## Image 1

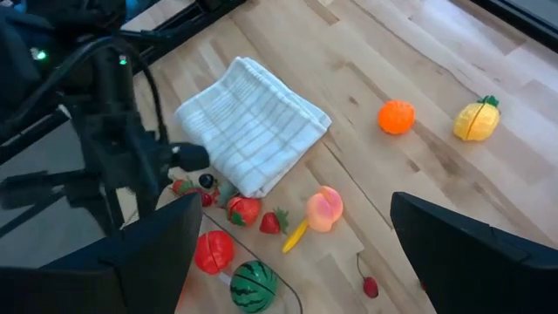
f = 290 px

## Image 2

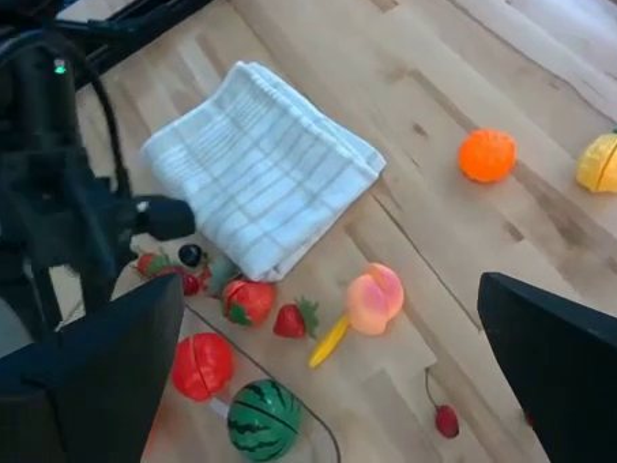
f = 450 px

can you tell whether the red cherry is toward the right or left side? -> right
